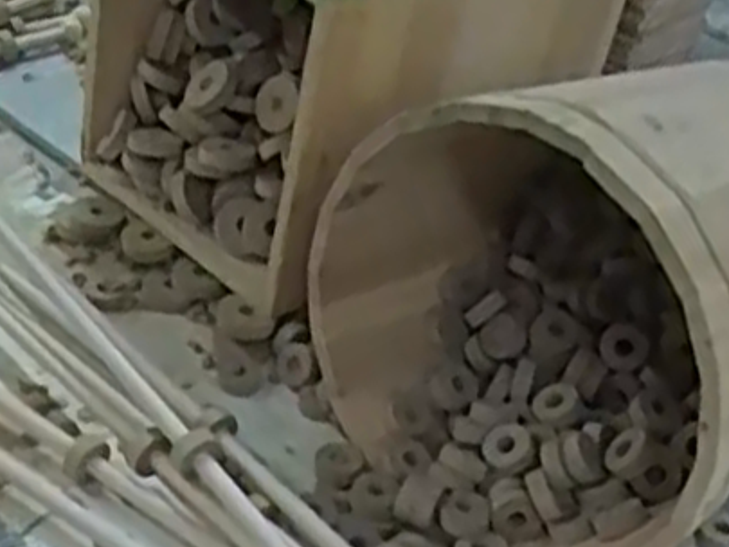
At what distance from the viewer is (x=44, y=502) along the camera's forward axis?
593 mm

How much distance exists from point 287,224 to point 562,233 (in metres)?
0.154

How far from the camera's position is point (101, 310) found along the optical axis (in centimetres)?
72.9

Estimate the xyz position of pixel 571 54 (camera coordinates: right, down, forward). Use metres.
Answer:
(0.129, -0.137, 0.766)

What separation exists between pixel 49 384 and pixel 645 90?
0.349m

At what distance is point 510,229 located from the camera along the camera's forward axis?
69.8cm

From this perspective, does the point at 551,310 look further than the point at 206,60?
No

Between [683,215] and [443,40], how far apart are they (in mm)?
235

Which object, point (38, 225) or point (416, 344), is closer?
point (416, 344)

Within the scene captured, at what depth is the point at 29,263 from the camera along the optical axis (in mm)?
751

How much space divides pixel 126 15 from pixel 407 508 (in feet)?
1.101

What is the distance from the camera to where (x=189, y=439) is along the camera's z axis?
1.889 feet

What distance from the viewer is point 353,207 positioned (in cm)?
59.9

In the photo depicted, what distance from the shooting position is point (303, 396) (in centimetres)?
67.8

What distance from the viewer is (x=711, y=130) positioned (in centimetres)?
55.2

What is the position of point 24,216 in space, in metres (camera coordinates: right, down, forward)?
(-0.227, -0.038, 0.796)

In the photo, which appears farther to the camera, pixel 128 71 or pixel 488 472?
pixel 128 71

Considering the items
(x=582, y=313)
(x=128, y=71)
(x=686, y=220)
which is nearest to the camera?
(x=686, y=220)

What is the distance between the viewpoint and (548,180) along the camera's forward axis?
69.7 centimetres

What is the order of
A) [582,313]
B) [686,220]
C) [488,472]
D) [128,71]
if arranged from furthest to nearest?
[128,71] → [582,313] → [488,472] → [686,220]

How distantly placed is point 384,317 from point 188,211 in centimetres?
16.2

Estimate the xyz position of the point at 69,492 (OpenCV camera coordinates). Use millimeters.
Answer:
(-149, 110, 599)

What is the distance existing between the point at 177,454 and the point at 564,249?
247 mm
